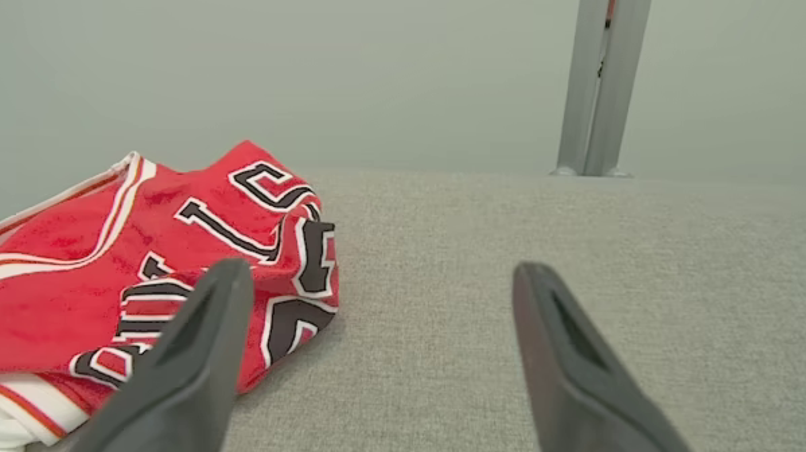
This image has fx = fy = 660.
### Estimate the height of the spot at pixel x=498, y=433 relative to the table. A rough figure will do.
0.00 metres

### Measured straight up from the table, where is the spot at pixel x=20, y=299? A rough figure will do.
0.03 metres

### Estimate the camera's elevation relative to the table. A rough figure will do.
0.21 metres

